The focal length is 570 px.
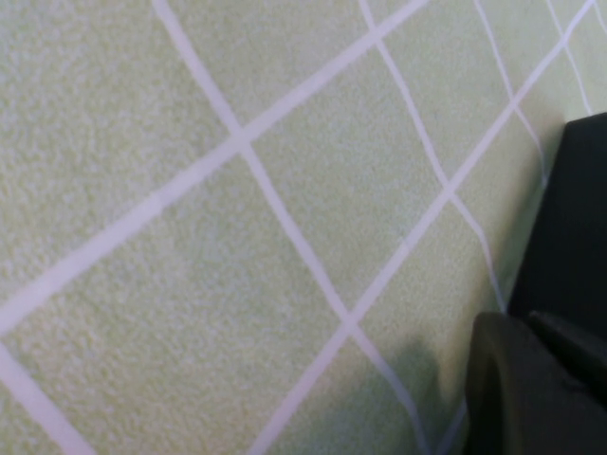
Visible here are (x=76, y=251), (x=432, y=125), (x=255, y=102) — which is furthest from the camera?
(x=432, y=125)

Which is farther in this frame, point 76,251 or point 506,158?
point 506,158

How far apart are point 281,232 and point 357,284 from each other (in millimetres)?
21

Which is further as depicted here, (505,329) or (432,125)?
(432,125)

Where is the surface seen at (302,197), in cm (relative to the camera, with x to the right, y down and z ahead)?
(0.0, -0.7, 10.2)

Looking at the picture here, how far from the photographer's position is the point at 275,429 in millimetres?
93

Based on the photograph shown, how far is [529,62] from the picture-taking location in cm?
17.3

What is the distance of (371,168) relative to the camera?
0.382ft

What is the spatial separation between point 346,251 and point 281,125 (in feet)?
0.09

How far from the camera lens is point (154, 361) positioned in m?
0.08

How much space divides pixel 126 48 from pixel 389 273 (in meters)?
0.07

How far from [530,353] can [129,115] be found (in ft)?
0.25

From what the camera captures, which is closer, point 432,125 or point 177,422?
point 177,422

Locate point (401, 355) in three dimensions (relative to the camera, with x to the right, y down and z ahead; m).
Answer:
(0.020, 0.024, 0.115)

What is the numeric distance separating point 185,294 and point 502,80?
0.12 m

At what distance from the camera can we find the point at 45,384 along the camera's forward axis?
70 mm

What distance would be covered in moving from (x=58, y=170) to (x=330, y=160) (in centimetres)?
5.1

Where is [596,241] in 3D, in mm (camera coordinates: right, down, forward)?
(72, 2, 141)

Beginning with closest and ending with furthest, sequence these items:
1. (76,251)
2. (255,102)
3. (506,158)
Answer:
(76,251) → (255,102) → (506,158)

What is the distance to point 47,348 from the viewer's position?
0.07 meters

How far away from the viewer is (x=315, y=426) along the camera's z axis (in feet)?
0.32

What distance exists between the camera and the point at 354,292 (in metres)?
0.11

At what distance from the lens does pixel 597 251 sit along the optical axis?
0.14 metres
